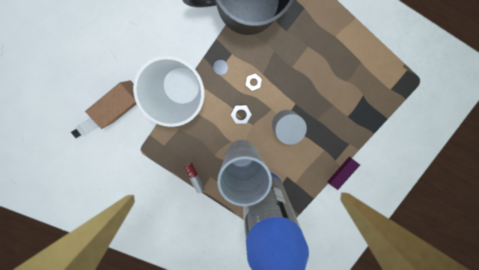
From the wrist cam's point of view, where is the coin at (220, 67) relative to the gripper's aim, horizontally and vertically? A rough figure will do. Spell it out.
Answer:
Left by two centimetres, up by six centimetres
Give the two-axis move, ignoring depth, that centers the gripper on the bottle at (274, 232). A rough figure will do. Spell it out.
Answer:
Right by four centimetres, down by ten centimetres
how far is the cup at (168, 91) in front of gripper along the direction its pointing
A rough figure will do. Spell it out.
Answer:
Twenty-five centimetres
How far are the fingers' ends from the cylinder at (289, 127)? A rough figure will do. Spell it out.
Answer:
Twenty-four centimetres
